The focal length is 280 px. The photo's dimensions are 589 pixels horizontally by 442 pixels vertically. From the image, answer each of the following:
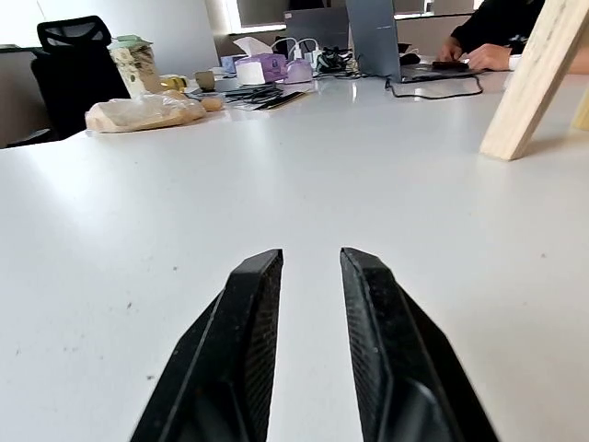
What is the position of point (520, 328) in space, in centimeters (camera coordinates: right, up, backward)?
(10.6, -4.4, -13.6)

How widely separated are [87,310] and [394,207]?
23.1cm

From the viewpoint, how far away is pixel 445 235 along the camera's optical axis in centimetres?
20.0

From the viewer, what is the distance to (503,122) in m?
0.285

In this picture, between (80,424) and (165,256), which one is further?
(165,256)

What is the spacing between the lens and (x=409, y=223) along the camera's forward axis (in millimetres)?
216

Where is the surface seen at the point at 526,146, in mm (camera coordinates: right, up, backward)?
(248, 102, -308)

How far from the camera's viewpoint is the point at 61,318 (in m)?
0.170

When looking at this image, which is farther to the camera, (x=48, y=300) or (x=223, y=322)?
(x=48, y=300)

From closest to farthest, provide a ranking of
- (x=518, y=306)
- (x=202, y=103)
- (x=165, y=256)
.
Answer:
(x=518, y=306), (x=165, y=256), (x=202, y=103)

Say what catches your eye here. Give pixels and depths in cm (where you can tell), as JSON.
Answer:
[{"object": "black office chair", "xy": [75, 64]}, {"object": "laptop", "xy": [373, 38]}, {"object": "tissue box", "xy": [250, 70], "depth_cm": 81.5}]

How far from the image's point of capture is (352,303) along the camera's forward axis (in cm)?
7.8

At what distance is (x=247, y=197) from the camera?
0.912 feet

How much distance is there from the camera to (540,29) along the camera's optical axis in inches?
9.35

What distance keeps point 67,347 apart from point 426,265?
21.2 cm

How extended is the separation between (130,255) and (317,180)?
0.183 m

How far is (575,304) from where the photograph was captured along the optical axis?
0.145 metres

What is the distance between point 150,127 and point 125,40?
24.1 centimetres
